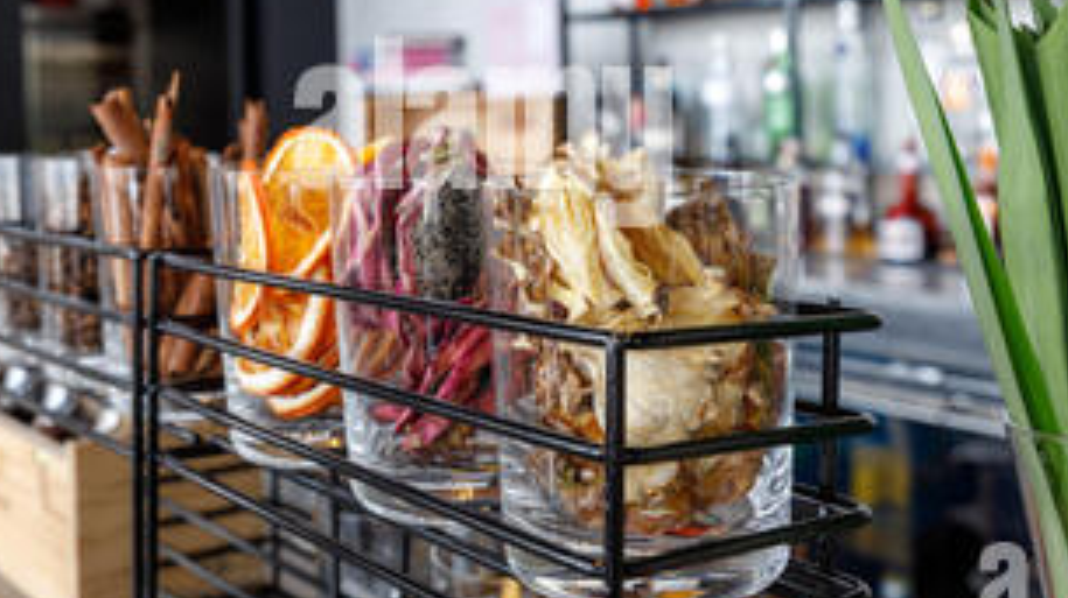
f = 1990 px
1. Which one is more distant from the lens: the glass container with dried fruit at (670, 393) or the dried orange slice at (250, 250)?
The dried orange slice
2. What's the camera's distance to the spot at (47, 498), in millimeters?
767 mm
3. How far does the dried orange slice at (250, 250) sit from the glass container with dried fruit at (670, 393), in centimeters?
17.1 cm
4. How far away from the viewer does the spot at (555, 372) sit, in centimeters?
46.2 cm
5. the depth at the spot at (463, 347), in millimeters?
504 mm
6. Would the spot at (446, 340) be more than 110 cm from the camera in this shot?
No
